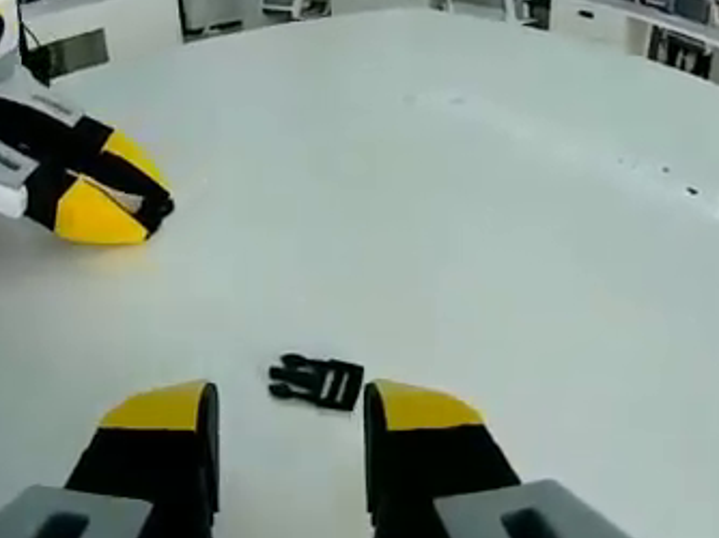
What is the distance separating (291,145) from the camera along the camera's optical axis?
1.042ft

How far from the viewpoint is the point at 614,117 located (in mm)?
394

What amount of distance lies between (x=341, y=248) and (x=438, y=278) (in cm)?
5.0

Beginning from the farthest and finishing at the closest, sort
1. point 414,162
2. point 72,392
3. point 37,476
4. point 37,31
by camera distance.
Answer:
point 37,31, point 414,162, point 72,392, point 37,476

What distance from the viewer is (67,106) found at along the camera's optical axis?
0.221 metres

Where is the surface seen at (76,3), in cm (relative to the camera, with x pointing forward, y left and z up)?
(157.4, 132.6, 122.7)

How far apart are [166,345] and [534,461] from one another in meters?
0.145

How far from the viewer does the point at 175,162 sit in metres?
0.293

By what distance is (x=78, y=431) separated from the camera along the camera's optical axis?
0.134 meters

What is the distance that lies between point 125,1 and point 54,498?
82.58 inches

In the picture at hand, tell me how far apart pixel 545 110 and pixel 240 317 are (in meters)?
0.351

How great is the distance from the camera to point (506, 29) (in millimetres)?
746

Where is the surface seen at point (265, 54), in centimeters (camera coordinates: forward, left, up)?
(54.1, 11.9, 28.0)

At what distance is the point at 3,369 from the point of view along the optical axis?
14.7 centimetres

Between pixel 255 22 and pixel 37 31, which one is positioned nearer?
pixel 37 31

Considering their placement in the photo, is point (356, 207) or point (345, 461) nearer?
point (345, 461)

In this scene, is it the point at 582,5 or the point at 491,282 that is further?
the point at 582,5

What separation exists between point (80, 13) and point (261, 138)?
1.797m

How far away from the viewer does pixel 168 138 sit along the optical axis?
0.325 meters

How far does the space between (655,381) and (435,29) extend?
2.354 feet

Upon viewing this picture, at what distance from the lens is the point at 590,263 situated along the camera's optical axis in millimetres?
219

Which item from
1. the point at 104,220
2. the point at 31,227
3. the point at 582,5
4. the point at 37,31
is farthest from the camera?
the point at 582,5

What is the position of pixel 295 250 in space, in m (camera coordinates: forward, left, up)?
(0.223, 0.031, 0.009)
